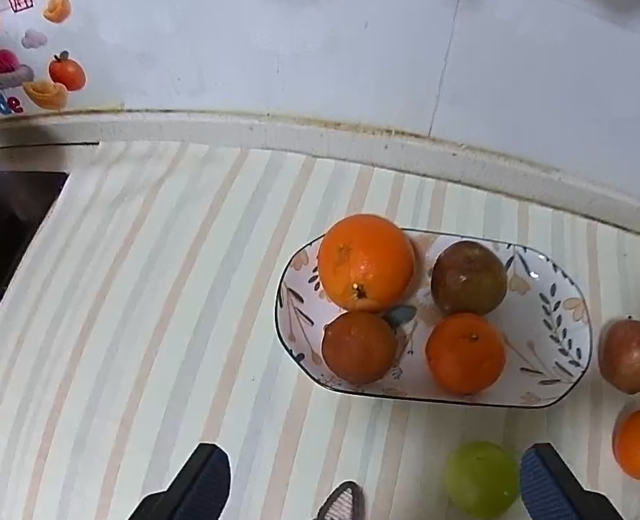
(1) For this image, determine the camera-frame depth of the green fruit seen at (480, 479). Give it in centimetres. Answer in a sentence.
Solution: The camera is 25.6 cm from the green fruit seen at (480, 479).
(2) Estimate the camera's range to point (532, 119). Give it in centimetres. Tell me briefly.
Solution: Estimated at 37.5 cm.
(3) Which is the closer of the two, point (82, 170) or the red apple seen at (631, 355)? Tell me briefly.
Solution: Closer: the red apple seen at (631, 355)
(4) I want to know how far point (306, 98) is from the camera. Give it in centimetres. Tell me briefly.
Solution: 43.6 cm from the camera.
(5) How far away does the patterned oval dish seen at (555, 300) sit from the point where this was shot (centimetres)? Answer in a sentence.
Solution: It's roughly 36.2 cm from the lens.
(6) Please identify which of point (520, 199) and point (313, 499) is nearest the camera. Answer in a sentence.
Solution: That would be point (313, 499).
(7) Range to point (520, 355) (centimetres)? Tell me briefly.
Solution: 34.2 cm, roughly.
